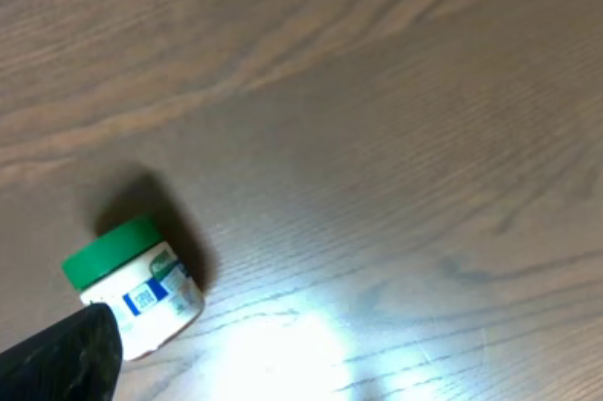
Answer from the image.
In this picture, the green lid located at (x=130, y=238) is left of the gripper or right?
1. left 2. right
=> 1. left
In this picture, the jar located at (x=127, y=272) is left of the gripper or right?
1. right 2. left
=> 2. left
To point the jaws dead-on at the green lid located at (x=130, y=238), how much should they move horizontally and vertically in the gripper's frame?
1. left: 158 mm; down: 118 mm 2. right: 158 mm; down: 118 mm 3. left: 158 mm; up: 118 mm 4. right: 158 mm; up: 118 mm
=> 1. left: 158 mm; down: 118 mm
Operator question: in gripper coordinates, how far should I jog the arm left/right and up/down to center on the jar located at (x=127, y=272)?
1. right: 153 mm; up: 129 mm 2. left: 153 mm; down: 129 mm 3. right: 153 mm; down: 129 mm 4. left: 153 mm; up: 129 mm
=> 2. left: 153 mm; down: 129 mm
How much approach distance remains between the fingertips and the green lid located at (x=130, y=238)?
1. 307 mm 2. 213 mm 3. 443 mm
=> 2. 213 mm
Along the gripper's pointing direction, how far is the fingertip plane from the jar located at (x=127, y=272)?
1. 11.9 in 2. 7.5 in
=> 2. 7.5 in
